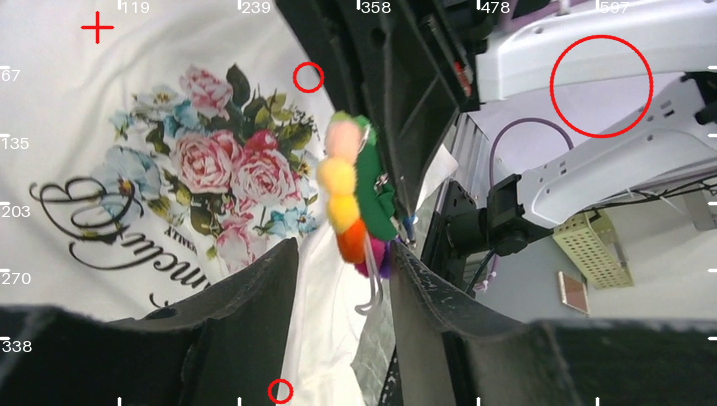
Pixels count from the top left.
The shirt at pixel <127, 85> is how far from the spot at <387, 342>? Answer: about 37.1 centimetres
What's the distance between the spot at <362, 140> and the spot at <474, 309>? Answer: about 8.4 centimetres
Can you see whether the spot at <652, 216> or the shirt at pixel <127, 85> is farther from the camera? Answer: the spot at <652, 216>
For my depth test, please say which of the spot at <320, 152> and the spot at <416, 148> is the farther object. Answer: the spot at <320, 152>
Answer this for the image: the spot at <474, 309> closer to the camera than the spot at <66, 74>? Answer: yep
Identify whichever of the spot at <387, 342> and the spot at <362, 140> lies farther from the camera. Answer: the spot at <387, 342>
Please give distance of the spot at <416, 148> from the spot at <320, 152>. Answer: about 25.3 centimetres
